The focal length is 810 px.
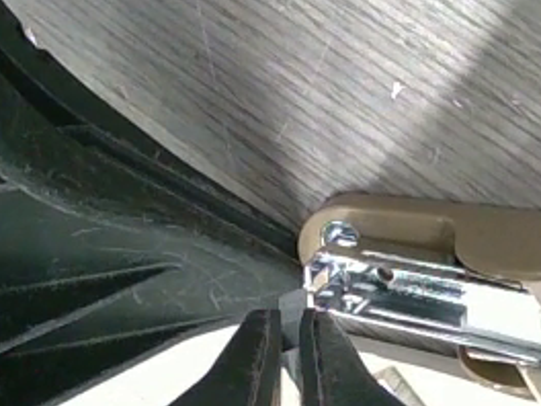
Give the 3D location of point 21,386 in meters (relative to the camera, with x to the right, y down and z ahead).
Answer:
(-0.050, 0.037, 0.164)

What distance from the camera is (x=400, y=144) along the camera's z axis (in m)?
0.17

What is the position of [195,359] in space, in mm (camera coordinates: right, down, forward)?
(-21, 45, 232)

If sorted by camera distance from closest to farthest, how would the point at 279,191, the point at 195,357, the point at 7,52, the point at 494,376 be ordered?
the point at 7,52 → the point at 494,376 → the point at 279,191 → the point at 195,357

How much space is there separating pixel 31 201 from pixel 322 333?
53 millimetres

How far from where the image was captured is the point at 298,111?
180mm

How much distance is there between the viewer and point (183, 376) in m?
0.24

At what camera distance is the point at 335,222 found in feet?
0.58

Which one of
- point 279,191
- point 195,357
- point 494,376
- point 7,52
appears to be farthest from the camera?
point 195,357

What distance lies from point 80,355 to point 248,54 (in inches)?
2.94

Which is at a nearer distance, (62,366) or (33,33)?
(62,366)

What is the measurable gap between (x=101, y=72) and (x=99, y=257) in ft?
0.23

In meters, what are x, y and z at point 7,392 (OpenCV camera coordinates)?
(-0.053, 0.038, 0.162)

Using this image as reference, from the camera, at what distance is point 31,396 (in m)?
0.16

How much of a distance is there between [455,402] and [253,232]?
0.06 metres

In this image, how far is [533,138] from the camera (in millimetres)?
155

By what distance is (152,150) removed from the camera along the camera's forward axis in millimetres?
163

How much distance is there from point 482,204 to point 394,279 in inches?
0.96

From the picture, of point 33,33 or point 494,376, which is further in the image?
point 33,33

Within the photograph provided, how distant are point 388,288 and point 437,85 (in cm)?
4.3

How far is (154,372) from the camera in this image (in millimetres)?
243

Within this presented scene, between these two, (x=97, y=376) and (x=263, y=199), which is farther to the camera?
(x=263, y=199)

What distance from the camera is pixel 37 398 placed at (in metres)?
0.16
